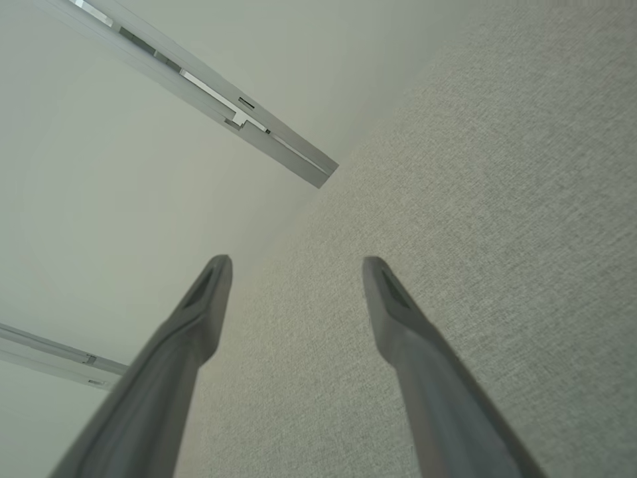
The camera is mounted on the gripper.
1. Is pixel <306, 376> or pixel <172, 353> the nearer one?
pixel <172, 353>
2. distance from camera to pixel <519, 140>? (in cm) Number only.
21.8
3. What's the as-the-crow-flies distance from pixel <519, 140> to pixel <306, 376>? (in cm) Number only.
22.7
4. Report the depth value at pixel <450, 285>. (in cm) Number only.
20.7
5. checking depth order, pixel <458, 374> or pixel <595, 194> nearer the camera?
pixel <458, 374>
6. Pixel <67, 36> — depth? (in cm) Number only.
54.4
